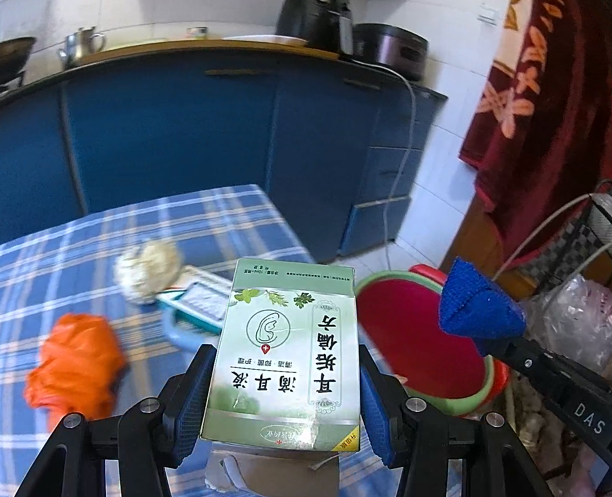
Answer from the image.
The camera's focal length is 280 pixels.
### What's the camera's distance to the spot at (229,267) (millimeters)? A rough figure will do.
It's 291 mm away.

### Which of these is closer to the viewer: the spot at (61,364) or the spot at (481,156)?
The spot at (61,364) is the nearer one.

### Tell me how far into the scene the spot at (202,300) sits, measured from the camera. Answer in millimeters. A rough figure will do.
227 mm from the camera.

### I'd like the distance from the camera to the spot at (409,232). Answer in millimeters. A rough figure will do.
Depth: 1323 mm.

